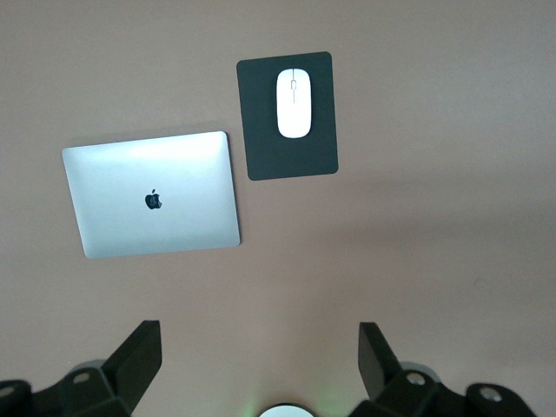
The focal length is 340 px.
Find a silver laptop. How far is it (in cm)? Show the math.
Pixel: (149, 195)
Endpoints: (74, 205), (233, 188)
Span in pixels = √((233 − 74)² + (205 − 188)²) = 160 px
Actual span ≈ 30.4 cm
Depth = focal length × actual span / span in pixels = 340 × 30.4 / 160 = 64.6 cm
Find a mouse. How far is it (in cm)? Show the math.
Pixel: (294, 80)
Endpoints: (294, 69), (294, 137)
Span in pixels = 137 − 69 = 68 px
Actual span ≈ 11.3 cm
Depth = focal length × actual span / span in pixels = 340 × 11.3 / 68 = 56.5 cm
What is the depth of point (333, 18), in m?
0.563
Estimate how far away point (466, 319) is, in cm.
66.6
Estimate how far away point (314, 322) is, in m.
0.673
